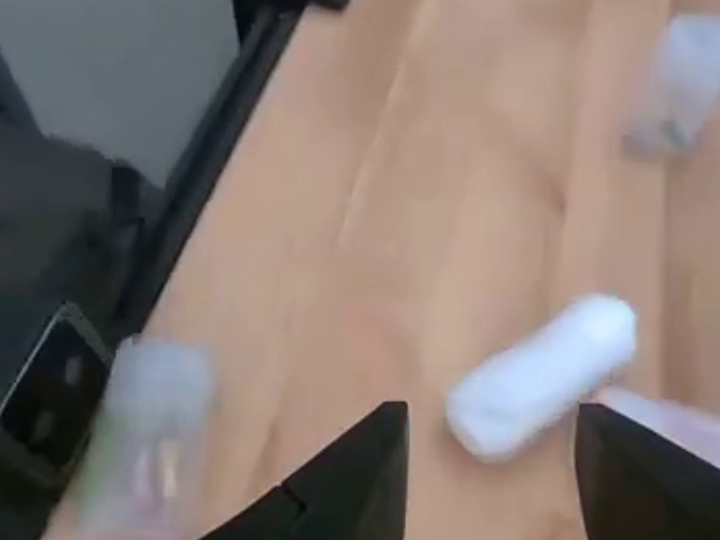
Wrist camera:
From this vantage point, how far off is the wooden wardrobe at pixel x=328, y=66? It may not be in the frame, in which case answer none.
none
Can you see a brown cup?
no
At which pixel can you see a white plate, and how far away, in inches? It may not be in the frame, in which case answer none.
none
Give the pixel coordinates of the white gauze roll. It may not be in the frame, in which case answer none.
x=541, y=375
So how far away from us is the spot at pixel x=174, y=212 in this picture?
~11.3 in
